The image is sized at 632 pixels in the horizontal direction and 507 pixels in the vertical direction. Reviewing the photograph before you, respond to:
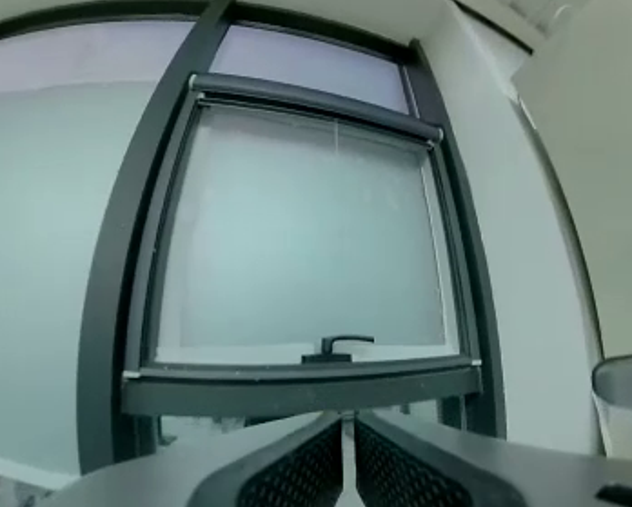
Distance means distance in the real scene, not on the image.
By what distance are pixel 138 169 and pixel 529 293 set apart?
972 mm

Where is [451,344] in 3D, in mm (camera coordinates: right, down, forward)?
(384, 256, 693)

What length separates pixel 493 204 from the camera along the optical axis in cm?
71.4

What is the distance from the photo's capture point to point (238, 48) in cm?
103.7

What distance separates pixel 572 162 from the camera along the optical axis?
18.03 inches

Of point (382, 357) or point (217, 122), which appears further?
point (217, 122)

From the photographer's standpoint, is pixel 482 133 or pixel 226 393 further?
pixel 482 133

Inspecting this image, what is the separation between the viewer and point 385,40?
1222mm

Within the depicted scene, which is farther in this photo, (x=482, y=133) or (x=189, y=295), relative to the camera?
(x=482, y=133)

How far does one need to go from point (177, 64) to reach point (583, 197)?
3.708 ft

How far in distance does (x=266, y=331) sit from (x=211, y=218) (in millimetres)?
320

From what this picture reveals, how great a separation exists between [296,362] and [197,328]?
0.24 metres

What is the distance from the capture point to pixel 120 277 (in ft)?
1.59

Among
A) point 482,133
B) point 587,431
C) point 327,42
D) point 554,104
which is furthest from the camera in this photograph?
point 327,42

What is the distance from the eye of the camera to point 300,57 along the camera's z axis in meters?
1.10

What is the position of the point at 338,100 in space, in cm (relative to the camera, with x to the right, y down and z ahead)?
(6.4, -49.0, 83.0)

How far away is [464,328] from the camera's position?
2.177ft

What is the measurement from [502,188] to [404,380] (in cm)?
60.6

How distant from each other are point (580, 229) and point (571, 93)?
346 millimetres

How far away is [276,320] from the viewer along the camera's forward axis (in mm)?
639

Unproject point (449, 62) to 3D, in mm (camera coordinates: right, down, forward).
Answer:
(539, -830, 977)

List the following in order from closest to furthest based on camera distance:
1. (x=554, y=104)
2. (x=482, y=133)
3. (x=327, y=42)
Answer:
(x=554, y=104) → (x=482, y=133) → (x=327, y=42)

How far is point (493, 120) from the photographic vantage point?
73.2 centimetres
